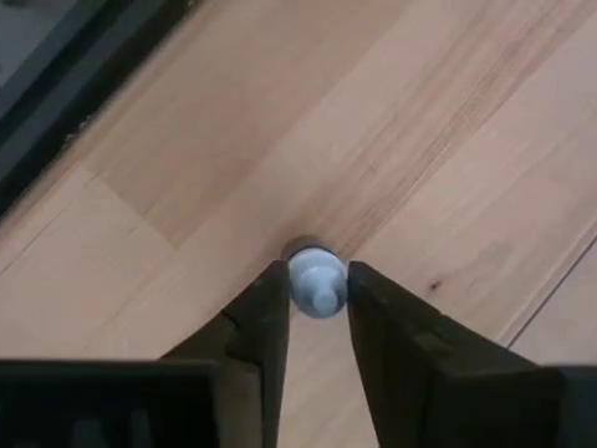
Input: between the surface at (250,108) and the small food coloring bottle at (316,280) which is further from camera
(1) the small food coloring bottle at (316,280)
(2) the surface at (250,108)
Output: 2
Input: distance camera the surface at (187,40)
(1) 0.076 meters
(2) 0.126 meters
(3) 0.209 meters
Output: 2
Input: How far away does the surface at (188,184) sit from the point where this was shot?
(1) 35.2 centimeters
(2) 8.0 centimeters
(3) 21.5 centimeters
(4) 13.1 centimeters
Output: 4
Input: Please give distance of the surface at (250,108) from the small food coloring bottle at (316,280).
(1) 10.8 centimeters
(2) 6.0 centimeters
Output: 2
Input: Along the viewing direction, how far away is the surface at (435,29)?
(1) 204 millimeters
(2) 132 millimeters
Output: 2
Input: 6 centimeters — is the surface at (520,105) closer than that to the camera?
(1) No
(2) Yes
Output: 1
